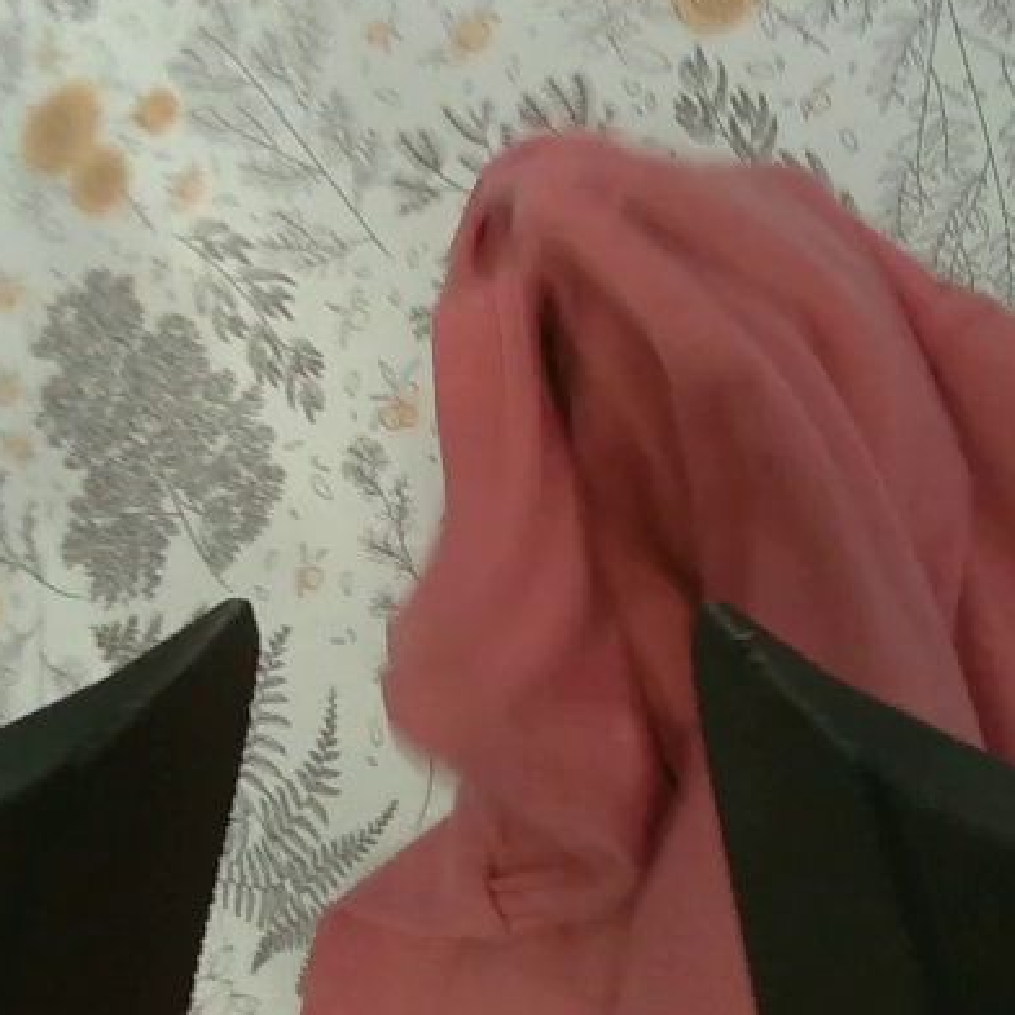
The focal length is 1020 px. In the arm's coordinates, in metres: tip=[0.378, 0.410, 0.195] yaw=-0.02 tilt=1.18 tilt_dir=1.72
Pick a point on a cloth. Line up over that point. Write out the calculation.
Cloth: at (612, 490)
Where the gripper would land: (670, 688)
Gap right in the picture ≈ -0.010 m
Gap up in the picture ≈ 0.051 m
Picture right, in the arm's axes = (cos(yaw), sin(yaw)) = (cos(-0.02), sin(-0.02)) = (1.000, -0.020)
Picture up, in the arm's axes = (-sin(yaw), cos(yaw)) = (0.020, 1.000)
Move = gap right · picture right + gap up · picture up = -0.010 · (1.000, -0.020) + 0.051 · (0.020, 1.000) = (-0.009, 0.051) m
Target = tip + move = (0.378, 0.410) + (-0.009, 0.051) = (0.369, 0.461) m
Length of the move = √((-0.009)² + 0.051²) = 0.052 m
Lined up to begin with (within 0.02 m)? 0.052 ≥ 0.02, so no
